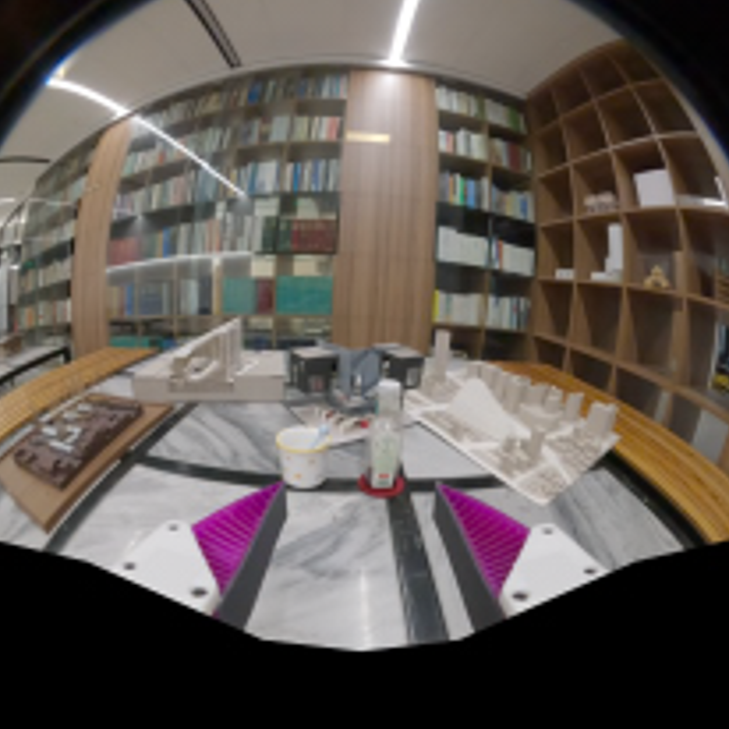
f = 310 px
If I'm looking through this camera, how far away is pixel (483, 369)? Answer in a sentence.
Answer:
That's 1.22 m.
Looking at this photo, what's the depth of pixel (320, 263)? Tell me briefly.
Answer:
2.30 m.
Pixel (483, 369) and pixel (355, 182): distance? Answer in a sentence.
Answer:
I'd say 1.75 m.
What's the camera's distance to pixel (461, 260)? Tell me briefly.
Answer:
Close to 2.28 m.
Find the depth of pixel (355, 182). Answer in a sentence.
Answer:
Pixel (355, 182) sits about 2.08 m away.
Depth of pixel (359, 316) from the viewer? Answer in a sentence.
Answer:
The depth is 2.35 m.
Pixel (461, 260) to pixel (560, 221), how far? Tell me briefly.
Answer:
About 0.93 m.
